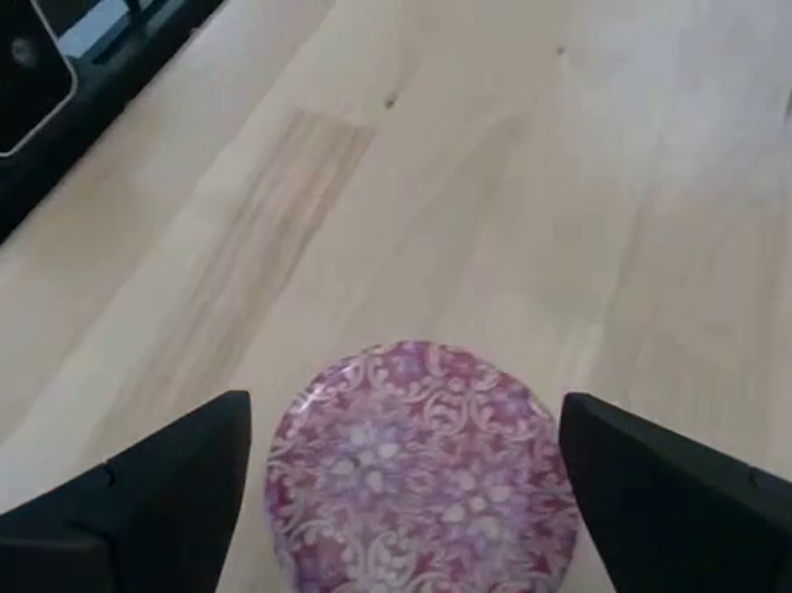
Operator: The gripper tips — how far from the pink patterned tin at (414,473)?
Robot: 1.0 cm
